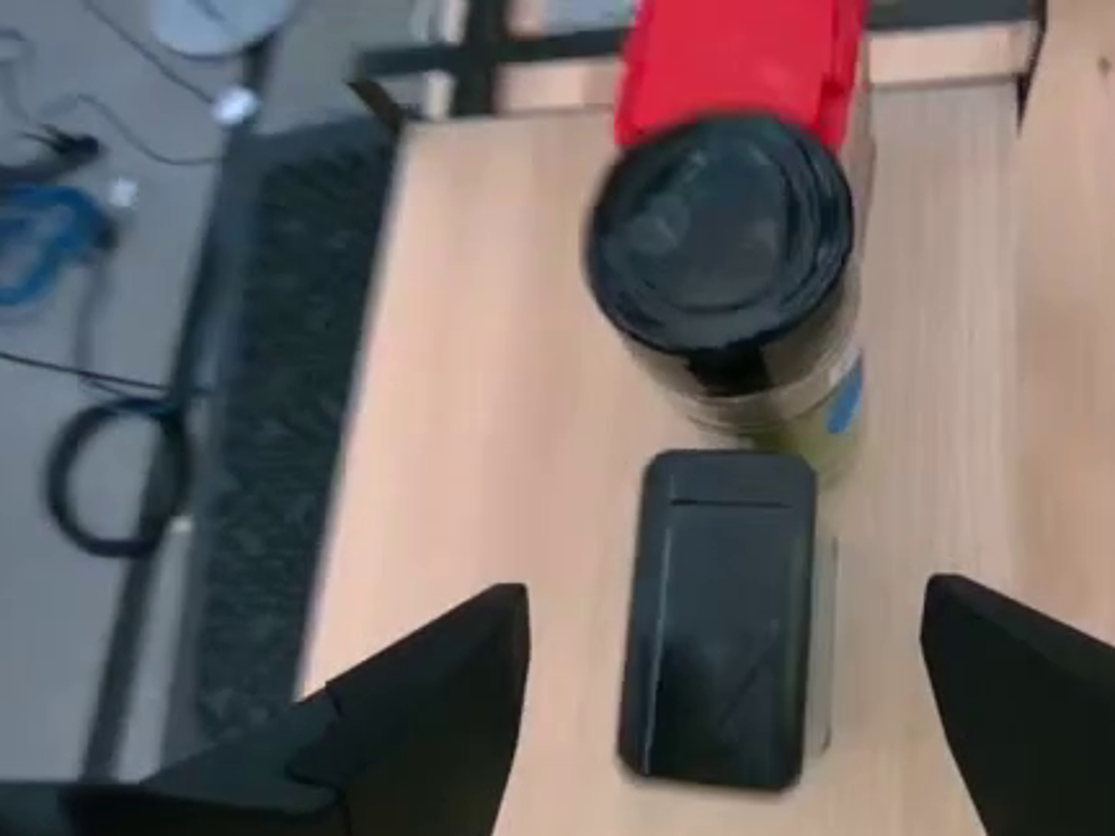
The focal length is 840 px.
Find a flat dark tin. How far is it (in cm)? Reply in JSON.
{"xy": [723, 615], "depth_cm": 14.0}
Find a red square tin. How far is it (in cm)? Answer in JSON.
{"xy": [739, 60], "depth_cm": 16.9}
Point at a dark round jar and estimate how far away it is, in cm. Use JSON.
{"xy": [723, 246], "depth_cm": 13.2}
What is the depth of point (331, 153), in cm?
74.0
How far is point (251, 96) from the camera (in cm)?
160.6
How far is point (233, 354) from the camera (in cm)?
71.0
